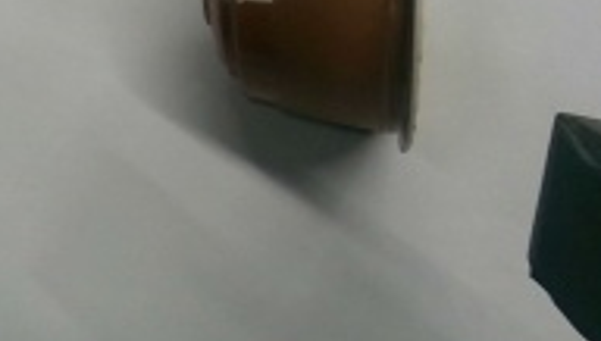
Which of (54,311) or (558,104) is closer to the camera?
(54,311)

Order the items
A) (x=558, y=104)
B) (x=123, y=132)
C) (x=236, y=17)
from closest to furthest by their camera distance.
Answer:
(x=236, y=17) → (x=123, y=132) → (x=558, y=104)

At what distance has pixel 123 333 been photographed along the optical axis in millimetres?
119

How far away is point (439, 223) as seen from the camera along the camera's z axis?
5.49 inches

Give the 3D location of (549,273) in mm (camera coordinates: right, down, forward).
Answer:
(30, 13, 95)

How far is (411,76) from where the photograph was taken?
102 millimetres

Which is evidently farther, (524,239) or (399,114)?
(524,239)

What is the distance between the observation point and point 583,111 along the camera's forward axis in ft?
0.506

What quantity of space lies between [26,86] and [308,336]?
0.232 ft

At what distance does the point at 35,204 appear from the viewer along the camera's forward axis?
0.120 metres

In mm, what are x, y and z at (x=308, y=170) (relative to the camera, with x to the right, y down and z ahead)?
(1, 0, 136)

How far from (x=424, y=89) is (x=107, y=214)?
69 millimetres

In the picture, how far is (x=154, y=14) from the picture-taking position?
13.6 centimetres

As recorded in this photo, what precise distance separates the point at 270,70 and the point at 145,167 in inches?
1.33

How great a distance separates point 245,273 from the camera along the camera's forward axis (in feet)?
0.418

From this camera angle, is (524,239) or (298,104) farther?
(524,239)

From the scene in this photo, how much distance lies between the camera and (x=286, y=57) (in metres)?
0.108

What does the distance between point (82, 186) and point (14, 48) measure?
32 millimetres

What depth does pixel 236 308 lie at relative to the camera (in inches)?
4.94

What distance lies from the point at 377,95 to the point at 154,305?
0.053m

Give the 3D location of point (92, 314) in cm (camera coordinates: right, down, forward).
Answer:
(-3.7, 2.6, 11.9)

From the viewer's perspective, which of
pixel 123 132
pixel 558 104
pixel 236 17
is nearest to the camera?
pixel 236 17
